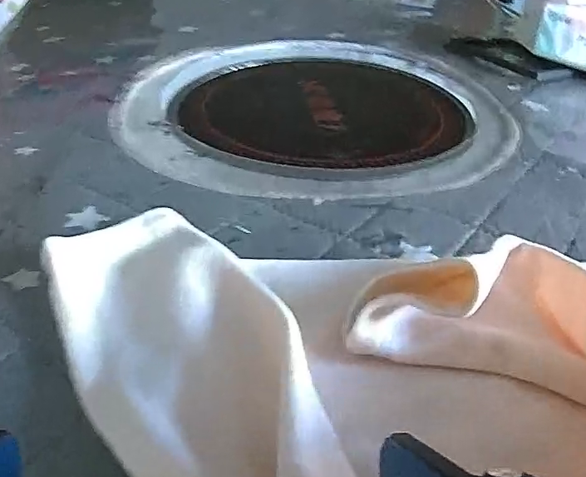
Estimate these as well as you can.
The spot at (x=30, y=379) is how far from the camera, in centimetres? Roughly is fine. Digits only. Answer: 23
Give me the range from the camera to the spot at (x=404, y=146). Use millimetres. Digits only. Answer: 420
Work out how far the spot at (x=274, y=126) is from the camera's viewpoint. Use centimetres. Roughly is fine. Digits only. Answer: 44
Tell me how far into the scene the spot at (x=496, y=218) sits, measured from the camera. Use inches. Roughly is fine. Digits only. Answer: 14
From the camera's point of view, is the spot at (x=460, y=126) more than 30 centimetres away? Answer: Yes
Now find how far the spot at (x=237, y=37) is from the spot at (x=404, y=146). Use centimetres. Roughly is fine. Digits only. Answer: 28
